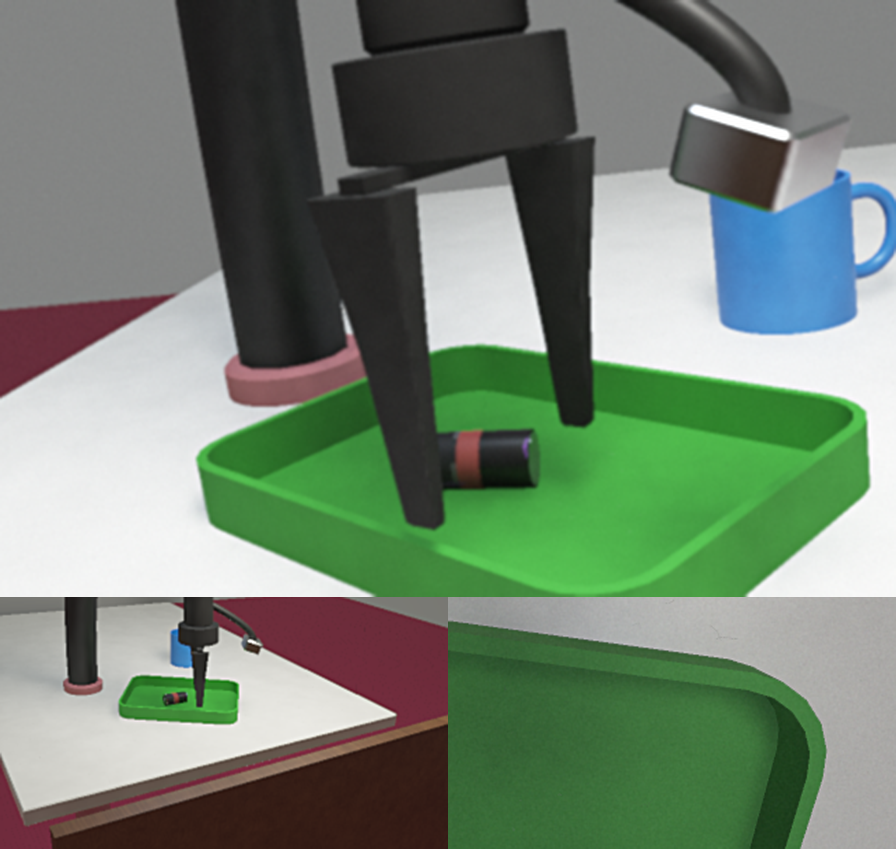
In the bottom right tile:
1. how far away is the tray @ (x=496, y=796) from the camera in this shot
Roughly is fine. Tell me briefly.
Maybe 15 cm.
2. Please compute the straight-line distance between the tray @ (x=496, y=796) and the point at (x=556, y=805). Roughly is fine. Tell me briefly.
It comes to 2 cm.
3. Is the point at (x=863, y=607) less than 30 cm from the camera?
yes
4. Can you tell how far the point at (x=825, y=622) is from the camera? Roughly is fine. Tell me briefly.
The point at (x=825, y=622) sits about 14 cm away.
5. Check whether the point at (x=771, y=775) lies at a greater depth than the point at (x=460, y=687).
yes
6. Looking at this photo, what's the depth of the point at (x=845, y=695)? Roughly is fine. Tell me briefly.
About 15 cm.
